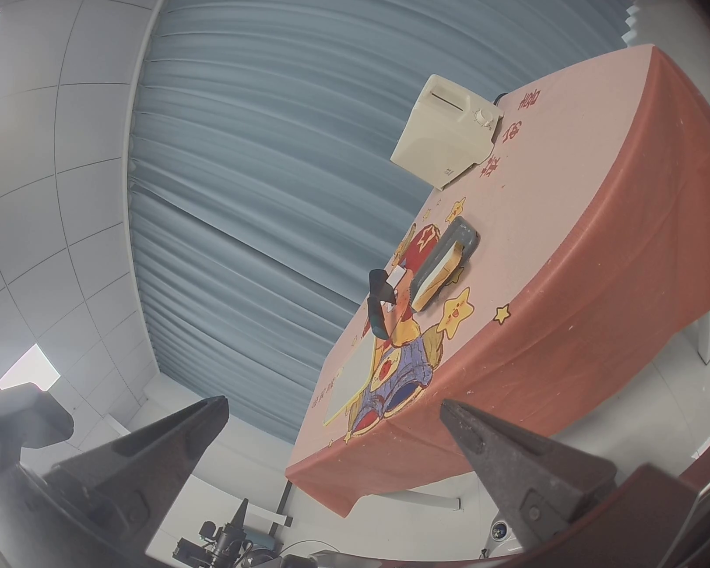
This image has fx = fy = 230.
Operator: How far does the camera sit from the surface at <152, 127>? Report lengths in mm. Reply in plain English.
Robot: The surface at <152, 127> sits 1050 mm from the camera.
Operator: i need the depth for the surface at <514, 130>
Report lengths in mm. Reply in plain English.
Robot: The surface at <514, 130> sits 287 mm from the camera.
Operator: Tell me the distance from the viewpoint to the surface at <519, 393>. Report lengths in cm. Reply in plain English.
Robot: The surface at <519, 393> has a depth from the camera of 20.8 cm.
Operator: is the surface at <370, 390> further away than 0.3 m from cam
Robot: yes
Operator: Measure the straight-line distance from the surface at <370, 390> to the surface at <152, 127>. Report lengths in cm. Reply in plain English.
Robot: The real-world distance between the surface at <370, 390> and the surface at <152, 127> is approximately 208.1 cm.
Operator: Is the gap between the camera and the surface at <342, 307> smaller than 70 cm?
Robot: no
